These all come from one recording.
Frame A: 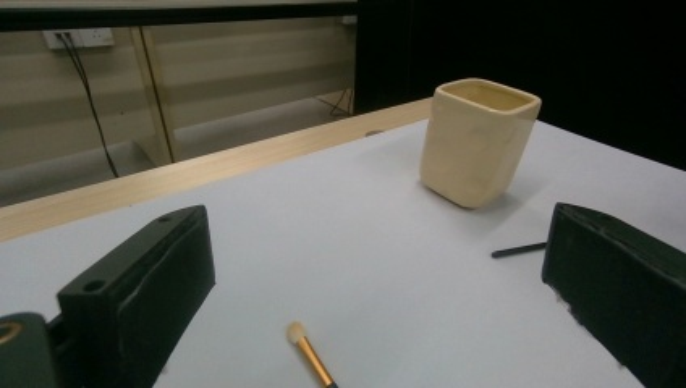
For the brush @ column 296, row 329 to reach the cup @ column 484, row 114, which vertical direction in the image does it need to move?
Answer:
up
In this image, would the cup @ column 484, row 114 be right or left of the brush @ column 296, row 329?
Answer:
right
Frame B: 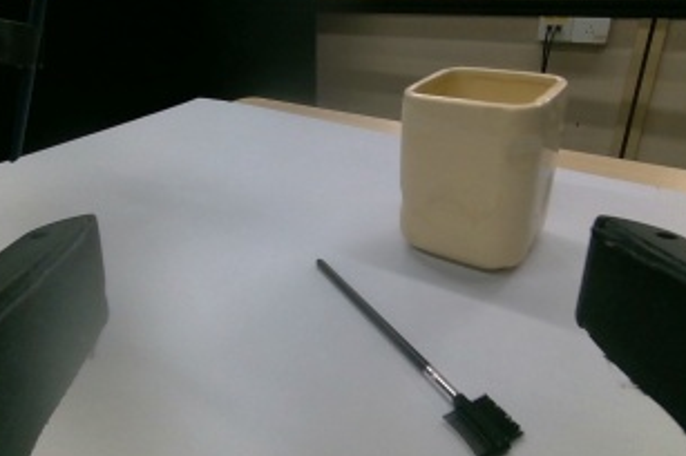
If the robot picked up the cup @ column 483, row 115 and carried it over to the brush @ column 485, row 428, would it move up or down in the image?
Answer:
down
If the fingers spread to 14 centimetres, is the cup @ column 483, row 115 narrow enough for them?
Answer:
yes
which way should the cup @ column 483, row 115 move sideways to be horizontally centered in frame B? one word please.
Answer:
left
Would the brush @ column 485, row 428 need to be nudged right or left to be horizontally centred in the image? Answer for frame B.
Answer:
left
